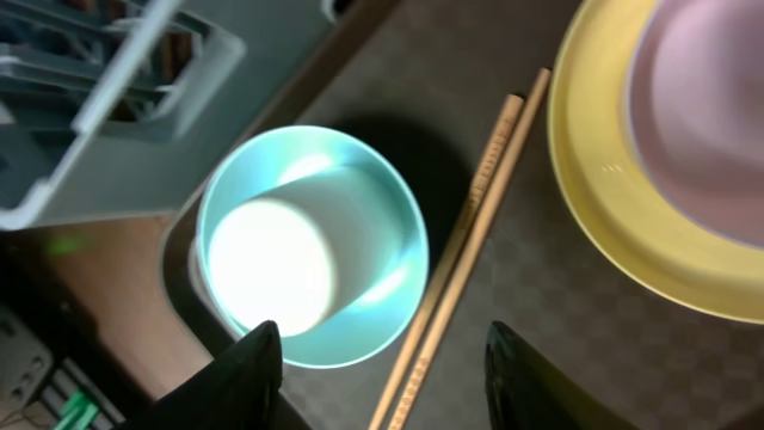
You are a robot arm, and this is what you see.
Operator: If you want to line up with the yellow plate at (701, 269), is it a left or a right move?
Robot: right
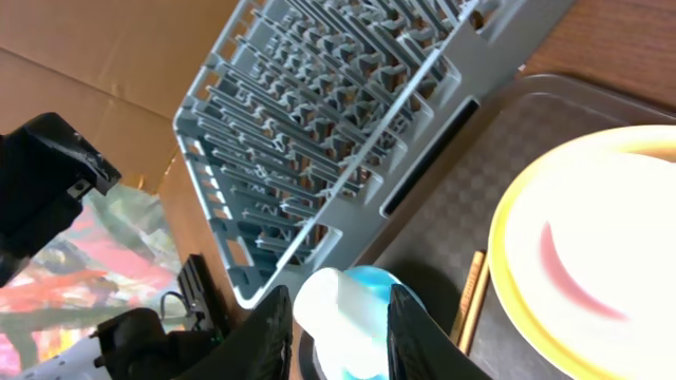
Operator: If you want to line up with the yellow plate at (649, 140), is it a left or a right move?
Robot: right
